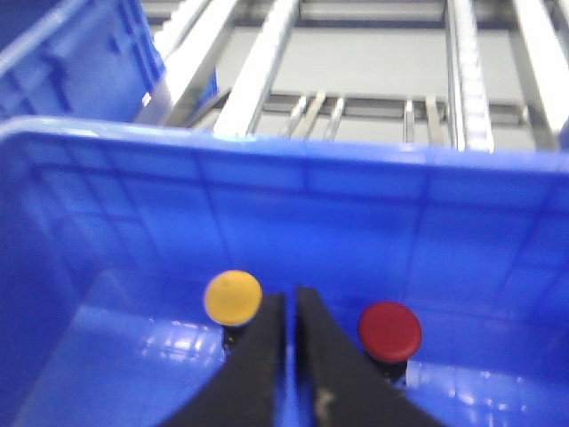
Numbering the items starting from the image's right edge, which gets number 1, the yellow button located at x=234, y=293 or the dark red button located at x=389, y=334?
The dark red button.

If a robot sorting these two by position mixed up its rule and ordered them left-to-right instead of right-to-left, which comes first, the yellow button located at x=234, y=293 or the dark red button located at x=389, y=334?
The yellow button.

